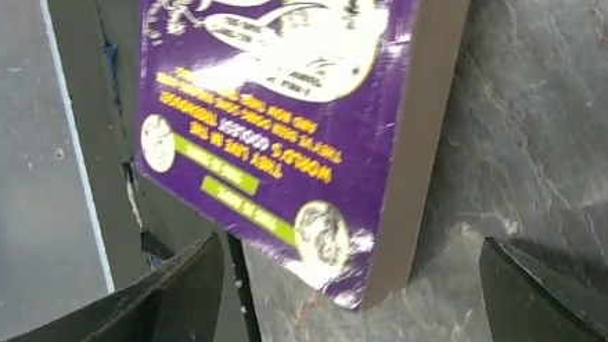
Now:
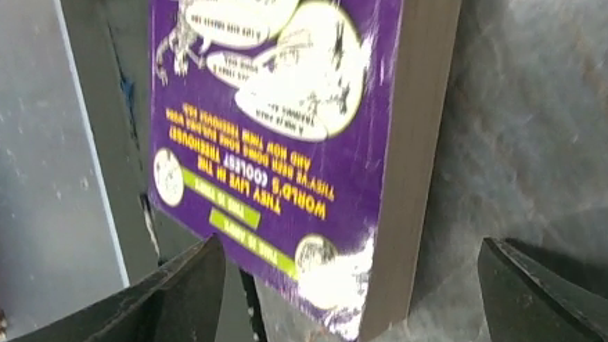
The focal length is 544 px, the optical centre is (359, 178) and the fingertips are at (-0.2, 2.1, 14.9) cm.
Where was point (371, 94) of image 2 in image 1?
[385, 56]
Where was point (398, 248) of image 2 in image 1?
[402, 215]
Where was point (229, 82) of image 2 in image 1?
[229, 43]
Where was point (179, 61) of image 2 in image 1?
[174, 21]
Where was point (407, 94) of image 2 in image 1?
[424, 55]
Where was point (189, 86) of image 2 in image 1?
[184, 47]
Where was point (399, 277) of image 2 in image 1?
[402, 245]
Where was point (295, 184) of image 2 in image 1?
[298, 148]
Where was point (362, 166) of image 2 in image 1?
[372, 129]
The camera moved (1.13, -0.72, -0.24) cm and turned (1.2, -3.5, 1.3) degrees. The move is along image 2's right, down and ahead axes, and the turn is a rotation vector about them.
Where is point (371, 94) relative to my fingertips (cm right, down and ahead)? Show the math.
Match in image 1: (385, 56)
Lens distortion: small
Corrected for the turn = (385, 56) rotated by (-1.2, 3.5, -1.3) degrees = (416, 66)
Shift in x = 416 − 371 = 45 px
Pixels from centre = 416 − 359 = 57 px
Depth = (focal length × move right − pixels from centre × move ahead) ÷ shift = (544 × 1.13 − 57 × (-0.24)) ÷ 45 = (614.72 − (-13.68)) ÷ 45 = 628.4 ÷ 45 = 14.0 cm
Right of the camera = (x − centre x) × depth ÷ focal length = (371 − 359) × 14.0 ÷ 544 = 0.3 cm
Down from the camera = (y − centre y) × depth ÷ focal length = (94 − 178) × 14.0 ÷ 544 = -2.2 cm
From the fingertips = (right, down, depth) − fingertips = (0.3, -2.2, 14.0) − (-0.2, 2.1, 14.9) = (0.5, -4.3, -0.9) cm
Would closing now pinch that exact spot? no
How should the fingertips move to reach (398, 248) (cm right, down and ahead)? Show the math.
Match in image 1: (402, 215)
Lens distortion: small
Corrected for the turn = (402, 215) rotated by (-1.2, 3.5, -1.3) degrees = (437, 225)
Shift in x = 437 − 398 = 39 px
Pixels from centre = 437 − 359 = 78 px
Depth = (focal length × move right − pixels from centre × move ahead) ÷ shift = (544 × 1.13 − 78 × (-0.24)) ÷ 39 = (614.72 − (-18.72)) ÷ 39 = 633.44 ÷ 39 = 16.2 cm
Right of the camera = (x − centre x) × depth ÷ focal length = (398 − 359) × 16.2 ÷ 544 = 1.2 cm
Down from the camera = (y − centre y) × depth ÷ focal length = (248 − 178) × 16.2 ÷ 544 = 2.1 cm
From the fingertips = (right, down, depth) − fingertips = (1.2, 2.1, 16.2) − (-0.2, 2.1, 14.9) = (1.4, 0.0, 1.3) cm
Would closing now pinch that exact spot? maybe
